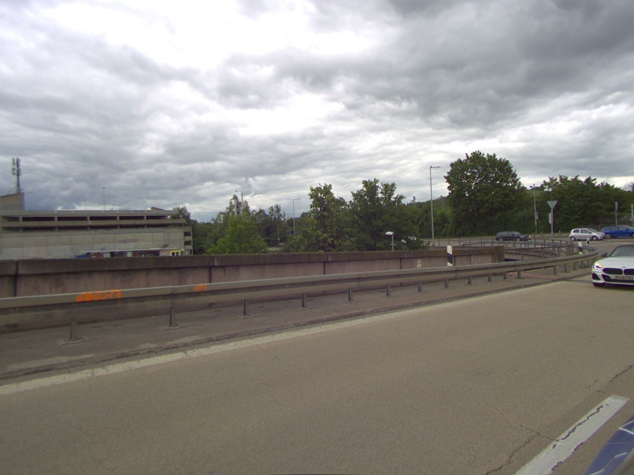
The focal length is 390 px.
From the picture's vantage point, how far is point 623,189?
75546 mm

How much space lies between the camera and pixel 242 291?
6487 millimetres

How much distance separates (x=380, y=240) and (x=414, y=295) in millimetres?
31751

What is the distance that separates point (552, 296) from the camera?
32.6 ft

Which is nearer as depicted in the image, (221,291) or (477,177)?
(221,291)

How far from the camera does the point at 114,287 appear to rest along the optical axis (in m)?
6.46

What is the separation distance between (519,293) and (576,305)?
1.90m

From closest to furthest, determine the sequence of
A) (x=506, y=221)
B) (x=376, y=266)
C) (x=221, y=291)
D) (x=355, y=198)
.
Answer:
1. (x=221, y=291)
2. (x=376, y=266)
3. (x=355, y=198)
4. (x=506, y=221)

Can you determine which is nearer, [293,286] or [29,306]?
[29,306]

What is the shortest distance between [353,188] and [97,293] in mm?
40812

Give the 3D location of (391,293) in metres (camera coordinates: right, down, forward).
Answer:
(1.79, 1.31, 9.53)

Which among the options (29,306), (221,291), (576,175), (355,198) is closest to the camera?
(29,306)

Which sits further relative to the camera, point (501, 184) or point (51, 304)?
point (501, 184)

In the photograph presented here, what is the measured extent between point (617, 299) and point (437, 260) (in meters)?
4.69

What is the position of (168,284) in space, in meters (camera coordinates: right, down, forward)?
(-2.67, 0.81, 7.05)

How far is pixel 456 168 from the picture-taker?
3052 inches

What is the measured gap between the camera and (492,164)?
7585 cm

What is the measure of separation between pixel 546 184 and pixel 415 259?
6824 centimetres

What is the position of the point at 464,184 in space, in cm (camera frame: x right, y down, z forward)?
(2841, -992, 7603)

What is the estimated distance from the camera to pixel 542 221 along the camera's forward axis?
2707 inches

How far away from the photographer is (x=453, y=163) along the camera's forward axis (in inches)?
3074

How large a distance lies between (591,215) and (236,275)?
72649mm

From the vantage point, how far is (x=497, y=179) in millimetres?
72732
